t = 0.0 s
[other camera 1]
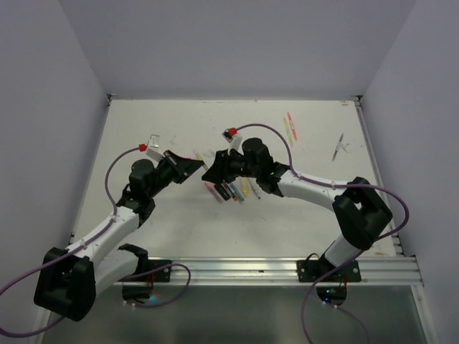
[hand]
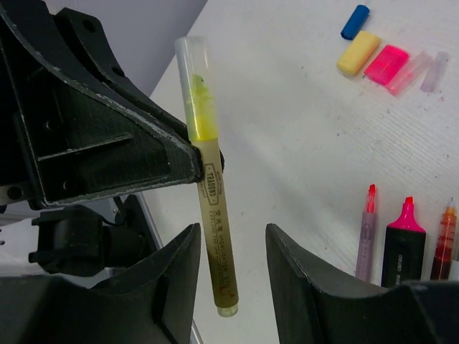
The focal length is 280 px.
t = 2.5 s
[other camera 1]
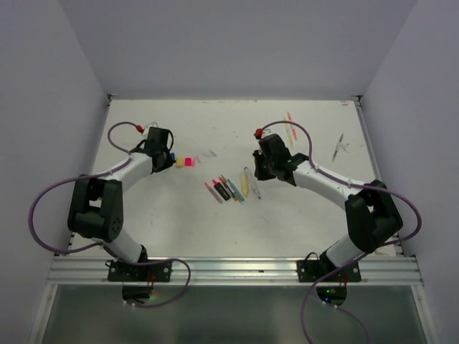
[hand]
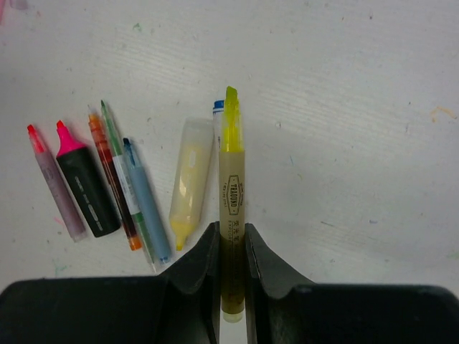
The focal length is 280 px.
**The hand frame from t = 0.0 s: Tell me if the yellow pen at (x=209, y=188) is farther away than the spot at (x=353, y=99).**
No

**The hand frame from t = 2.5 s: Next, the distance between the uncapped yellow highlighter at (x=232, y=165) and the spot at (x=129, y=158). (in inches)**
approx 5.3 inches

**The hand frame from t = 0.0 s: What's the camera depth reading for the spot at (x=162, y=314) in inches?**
About 3.1 inches from the camera.

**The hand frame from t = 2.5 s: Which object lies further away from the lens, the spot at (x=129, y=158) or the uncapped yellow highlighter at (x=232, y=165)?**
I think the spot at (x=129, y=158).

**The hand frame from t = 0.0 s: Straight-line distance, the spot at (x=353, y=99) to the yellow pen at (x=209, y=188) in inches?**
approx 9.0 inches

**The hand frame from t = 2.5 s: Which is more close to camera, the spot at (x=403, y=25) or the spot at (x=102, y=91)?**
The spot at (x=403, y=25), I think.

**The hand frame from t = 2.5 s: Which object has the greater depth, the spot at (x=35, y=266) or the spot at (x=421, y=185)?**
The spot at (x=35, y=266) is more distant.

